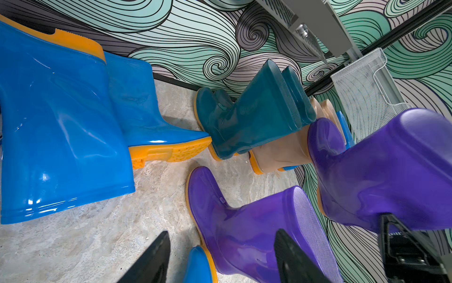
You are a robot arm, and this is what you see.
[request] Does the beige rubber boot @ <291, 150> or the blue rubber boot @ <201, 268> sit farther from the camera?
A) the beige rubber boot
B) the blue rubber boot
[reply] A
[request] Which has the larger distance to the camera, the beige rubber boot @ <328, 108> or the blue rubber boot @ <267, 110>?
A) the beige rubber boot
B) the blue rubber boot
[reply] A
